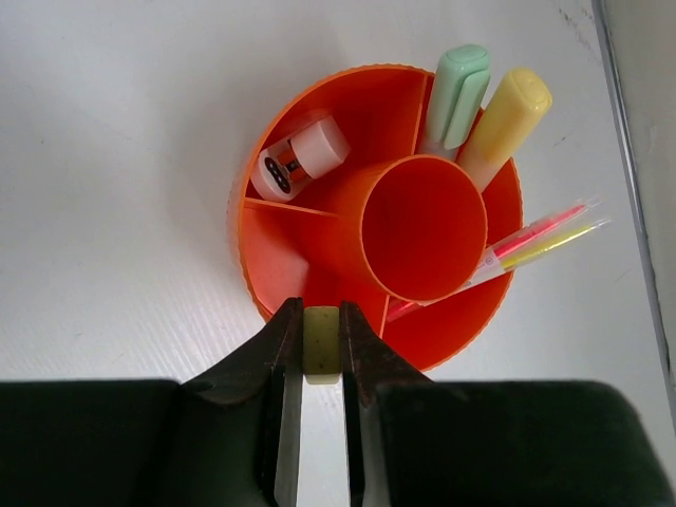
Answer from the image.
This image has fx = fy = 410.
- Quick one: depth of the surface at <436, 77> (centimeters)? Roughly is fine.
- I'd estimate 18 centimeters.
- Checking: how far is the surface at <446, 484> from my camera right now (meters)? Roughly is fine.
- I'd estimate 0.03 meters.
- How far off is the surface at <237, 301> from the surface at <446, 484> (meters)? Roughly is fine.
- Looks like 0.25 meters.
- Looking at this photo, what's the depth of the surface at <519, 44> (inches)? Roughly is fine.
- The surface at <519, 44> sits about 13 inches away.
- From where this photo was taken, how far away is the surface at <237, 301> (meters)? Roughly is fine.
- 0.26 meters.
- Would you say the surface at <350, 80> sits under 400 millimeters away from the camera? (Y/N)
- Y
